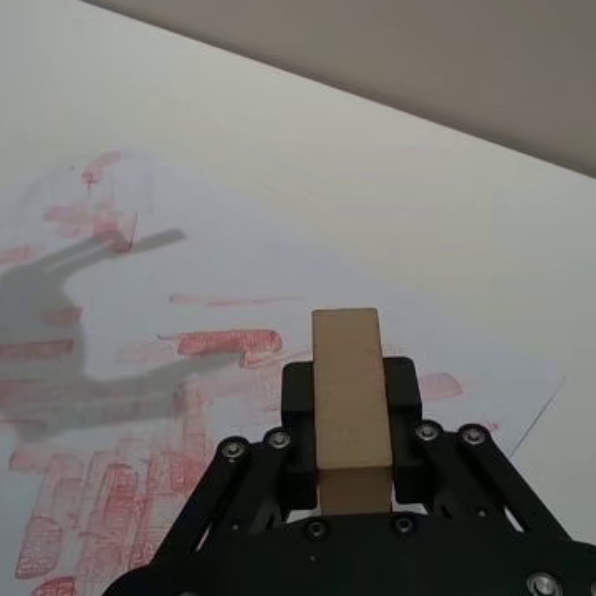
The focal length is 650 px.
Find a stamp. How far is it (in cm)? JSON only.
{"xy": [348, 404], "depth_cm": 14.9}
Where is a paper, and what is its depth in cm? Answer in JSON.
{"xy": [275, 283], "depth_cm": 30.1}
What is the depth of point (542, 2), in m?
0.366
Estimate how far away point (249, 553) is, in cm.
10.5
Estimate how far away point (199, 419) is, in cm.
24.0
